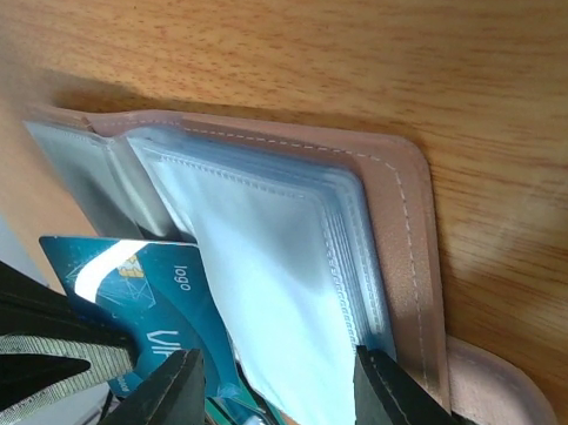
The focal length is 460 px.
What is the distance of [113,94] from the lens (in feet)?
0.414

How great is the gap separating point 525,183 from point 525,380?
1.52 inches

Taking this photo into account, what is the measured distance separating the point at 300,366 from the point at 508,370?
5.7cm

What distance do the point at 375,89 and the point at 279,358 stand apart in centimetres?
8.7

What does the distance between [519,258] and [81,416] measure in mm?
942

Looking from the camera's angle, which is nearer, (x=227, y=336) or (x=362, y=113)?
(x=362, y=113)

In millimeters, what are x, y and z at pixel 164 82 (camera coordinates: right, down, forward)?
(-27, -29, 104)

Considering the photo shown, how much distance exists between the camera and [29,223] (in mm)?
403

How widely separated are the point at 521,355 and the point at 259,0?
0.230ft

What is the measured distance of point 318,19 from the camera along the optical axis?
0.065m

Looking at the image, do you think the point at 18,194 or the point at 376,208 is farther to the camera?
the point at 18,194

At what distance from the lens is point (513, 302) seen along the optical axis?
0.070 metres

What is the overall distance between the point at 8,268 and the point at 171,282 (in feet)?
0.248

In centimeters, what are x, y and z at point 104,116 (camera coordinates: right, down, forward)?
(-4.9, -2.6, 12.4)

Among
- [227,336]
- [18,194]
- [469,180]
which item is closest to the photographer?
[469,180]

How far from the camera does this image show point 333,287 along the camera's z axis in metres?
0.088

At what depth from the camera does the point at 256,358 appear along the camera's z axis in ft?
0.466

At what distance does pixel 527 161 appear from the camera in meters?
0.056

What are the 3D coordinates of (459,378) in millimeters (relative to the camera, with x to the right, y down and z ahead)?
(33, 31, 87)

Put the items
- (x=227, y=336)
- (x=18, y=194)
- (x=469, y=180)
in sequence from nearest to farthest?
(x=469, y=180), (x=227, y=336), (x=18, y=194)

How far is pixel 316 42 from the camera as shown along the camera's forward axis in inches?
2.65

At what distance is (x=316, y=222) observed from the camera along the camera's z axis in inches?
3.13
